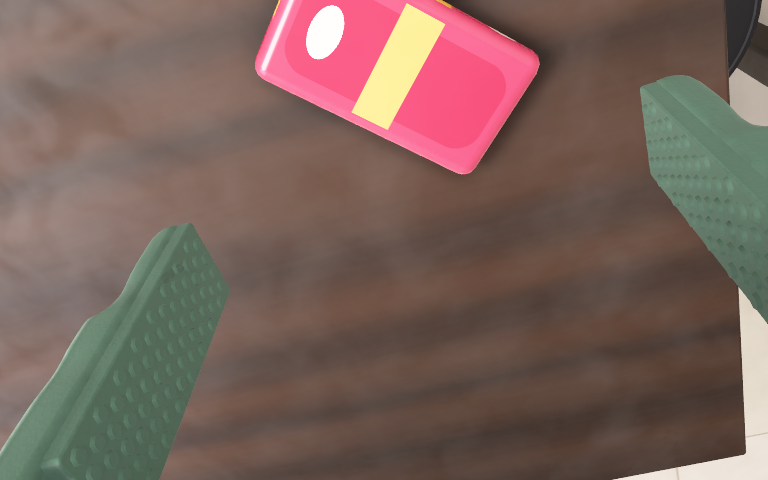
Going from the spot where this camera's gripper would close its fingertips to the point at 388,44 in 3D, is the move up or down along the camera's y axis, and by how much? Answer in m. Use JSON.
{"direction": "up", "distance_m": 0.060}

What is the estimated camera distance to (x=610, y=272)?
0.940 ft

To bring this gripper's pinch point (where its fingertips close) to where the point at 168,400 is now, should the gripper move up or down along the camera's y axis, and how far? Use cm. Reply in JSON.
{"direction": "down", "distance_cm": 4.1}

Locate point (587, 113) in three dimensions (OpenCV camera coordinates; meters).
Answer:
(0.080, -0.050, 0.247)

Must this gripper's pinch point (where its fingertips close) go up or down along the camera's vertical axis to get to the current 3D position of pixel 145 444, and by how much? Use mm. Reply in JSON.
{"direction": "down", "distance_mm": 46}

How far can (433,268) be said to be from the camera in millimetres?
287

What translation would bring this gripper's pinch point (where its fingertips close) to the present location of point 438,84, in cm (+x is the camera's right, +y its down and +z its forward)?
(1.3, -4.8, 8.3)

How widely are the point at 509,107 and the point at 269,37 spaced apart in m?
0.091

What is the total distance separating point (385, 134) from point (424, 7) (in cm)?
4.9

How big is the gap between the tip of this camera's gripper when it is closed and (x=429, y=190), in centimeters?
12.1

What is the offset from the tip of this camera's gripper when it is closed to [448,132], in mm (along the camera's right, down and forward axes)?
(18, -32, 93)

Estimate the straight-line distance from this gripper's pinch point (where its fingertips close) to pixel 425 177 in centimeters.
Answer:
11.8

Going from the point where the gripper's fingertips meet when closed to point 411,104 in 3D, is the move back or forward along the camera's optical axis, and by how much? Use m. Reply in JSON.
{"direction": "forward", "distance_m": 0.088}

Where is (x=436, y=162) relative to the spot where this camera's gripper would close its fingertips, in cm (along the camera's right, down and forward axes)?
(1.4, -2.1, 10.3)

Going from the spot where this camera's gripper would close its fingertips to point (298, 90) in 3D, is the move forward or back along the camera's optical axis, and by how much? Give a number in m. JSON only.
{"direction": "forward", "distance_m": 0.086}

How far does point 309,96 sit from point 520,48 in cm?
7.9

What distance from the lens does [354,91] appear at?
0.758ft

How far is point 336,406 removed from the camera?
13.20 inches

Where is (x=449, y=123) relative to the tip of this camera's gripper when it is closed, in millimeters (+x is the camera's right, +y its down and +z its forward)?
(18, -35, 91)

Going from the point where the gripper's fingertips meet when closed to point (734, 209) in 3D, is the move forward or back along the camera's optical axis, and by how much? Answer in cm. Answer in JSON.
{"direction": "back", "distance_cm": 5.0}
